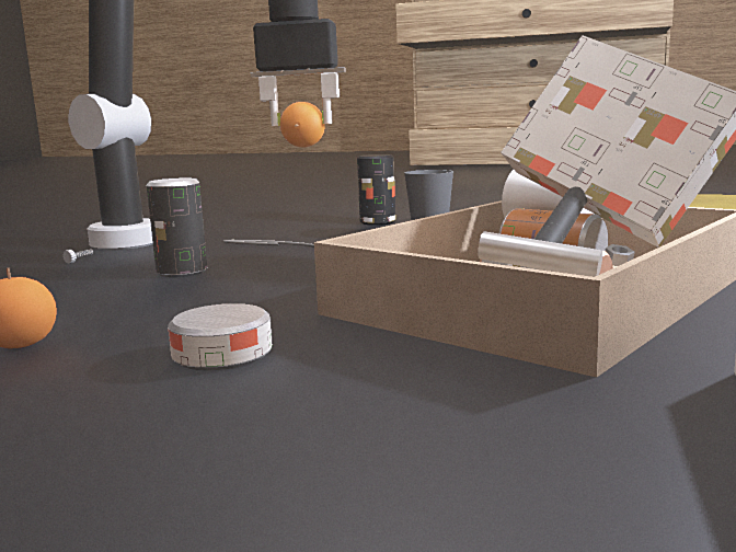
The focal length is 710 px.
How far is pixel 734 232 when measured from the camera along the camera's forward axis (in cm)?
76.5

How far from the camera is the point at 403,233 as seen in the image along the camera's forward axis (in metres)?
0.801

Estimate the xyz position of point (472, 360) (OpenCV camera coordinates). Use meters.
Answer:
(0.085, 0.069, 0.575)

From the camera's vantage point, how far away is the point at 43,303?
64.7cm

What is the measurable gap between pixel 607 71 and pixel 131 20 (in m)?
0.708

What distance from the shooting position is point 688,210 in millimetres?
837

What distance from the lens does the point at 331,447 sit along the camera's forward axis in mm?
438

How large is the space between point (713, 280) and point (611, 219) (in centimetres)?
12.6

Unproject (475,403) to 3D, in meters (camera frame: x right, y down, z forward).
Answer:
(0.075, 0.089, 0.493)

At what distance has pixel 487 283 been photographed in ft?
1.899

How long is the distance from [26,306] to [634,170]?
615mm

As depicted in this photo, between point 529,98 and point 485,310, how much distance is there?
196.9 centimetres

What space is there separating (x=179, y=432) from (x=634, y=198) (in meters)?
0.524

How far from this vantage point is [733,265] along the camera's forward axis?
2.552 ft

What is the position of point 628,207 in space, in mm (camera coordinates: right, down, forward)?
(276, -72, 744)

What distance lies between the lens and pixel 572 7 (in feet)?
6.817

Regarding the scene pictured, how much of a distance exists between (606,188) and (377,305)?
0.962 ft

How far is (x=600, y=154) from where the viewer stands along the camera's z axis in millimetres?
777
